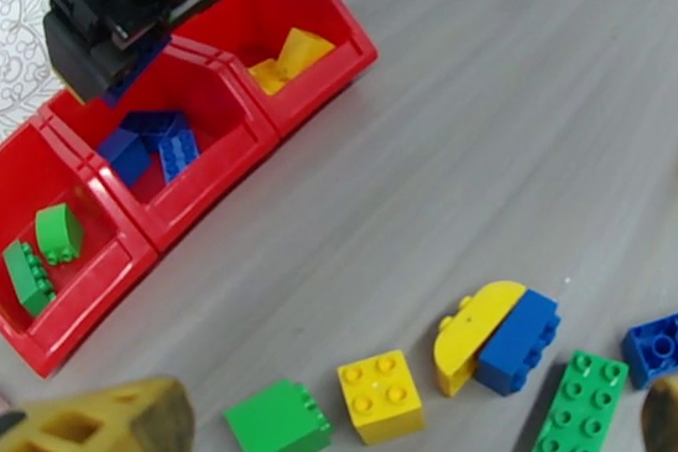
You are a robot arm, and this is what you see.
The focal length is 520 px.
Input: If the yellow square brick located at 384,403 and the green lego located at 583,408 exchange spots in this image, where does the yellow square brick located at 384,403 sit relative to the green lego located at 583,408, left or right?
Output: right
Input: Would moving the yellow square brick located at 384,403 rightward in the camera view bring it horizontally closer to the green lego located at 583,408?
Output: yes
